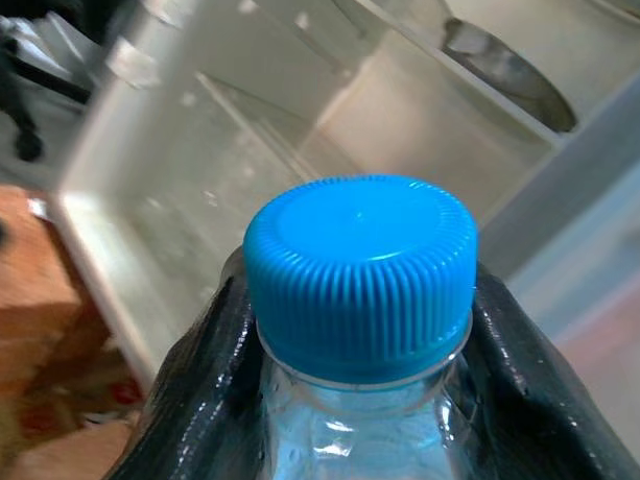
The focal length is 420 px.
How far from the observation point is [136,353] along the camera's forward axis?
0.443 metres

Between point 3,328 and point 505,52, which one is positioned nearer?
point 505,52

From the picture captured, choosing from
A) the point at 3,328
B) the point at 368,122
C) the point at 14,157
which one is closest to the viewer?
the point at 3,328

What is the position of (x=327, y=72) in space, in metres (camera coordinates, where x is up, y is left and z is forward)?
(0.260, -0.011, 0.650)

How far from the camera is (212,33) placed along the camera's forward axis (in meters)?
0.486

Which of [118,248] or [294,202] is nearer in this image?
[294,202]

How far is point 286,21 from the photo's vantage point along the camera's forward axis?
53.6cm

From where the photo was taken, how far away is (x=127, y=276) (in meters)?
0.506

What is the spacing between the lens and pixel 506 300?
7.1cm

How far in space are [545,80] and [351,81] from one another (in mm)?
403

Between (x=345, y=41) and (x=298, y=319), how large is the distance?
0.646 meters

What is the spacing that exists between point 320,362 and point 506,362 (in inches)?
1.06

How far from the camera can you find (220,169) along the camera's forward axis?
0.513m

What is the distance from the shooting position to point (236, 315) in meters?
0.067

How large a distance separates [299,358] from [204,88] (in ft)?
1.720

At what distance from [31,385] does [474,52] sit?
63.0 centimetres

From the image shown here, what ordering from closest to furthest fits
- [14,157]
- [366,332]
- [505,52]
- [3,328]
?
1. [366,332]
2. [505,52]
3. [3,328]
4. [14,157]

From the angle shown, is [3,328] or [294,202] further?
[3,328]

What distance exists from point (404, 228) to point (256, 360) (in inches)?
1.18

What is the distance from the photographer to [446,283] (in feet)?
0.185

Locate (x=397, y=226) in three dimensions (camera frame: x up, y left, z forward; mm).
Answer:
(2, -11, 61)

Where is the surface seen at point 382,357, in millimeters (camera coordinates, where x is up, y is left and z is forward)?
(-16, -8, 56)

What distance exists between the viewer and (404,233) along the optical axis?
6.0 cm
